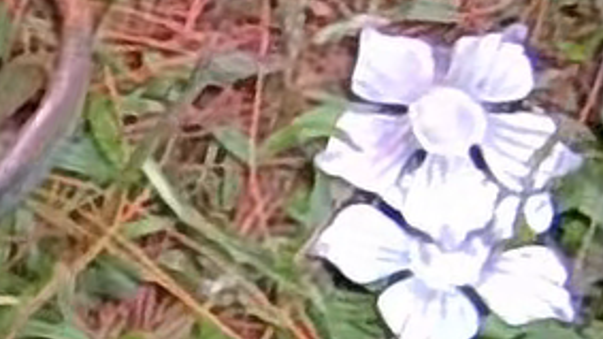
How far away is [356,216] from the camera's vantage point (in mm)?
485

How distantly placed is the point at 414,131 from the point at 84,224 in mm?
115

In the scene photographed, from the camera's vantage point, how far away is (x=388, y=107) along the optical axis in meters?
0.50

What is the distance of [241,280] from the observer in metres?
0.47

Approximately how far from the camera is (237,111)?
1.614 ft

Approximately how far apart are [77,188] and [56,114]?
6.3 cm

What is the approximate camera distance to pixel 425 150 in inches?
19.31

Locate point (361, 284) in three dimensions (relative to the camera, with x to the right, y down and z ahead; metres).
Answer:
(0.019, 0.037, 0.475)

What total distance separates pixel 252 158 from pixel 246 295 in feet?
0.16

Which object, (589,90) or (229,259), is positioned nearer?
(229,259)

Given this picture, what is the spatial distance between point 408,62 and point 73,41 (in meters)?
0.14

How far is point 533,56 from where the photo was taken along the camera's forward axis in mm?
510

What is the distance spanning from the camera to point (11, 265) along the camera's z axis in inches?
18.29

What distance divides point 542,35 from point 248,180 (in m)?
0.12

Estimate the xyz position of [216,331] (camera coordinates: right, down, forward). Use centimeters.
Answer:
(-2.7, 5.2, 46.4)

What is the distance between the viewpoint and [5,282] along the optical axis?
0.47 meters

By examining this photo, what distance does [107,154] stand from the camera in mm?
467

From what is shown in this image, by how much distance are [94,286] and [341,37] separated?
4.84 inches

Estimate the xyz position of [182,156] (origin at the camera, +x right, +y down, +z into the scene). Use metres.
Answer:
(-0.039, -0.004, 0.479)
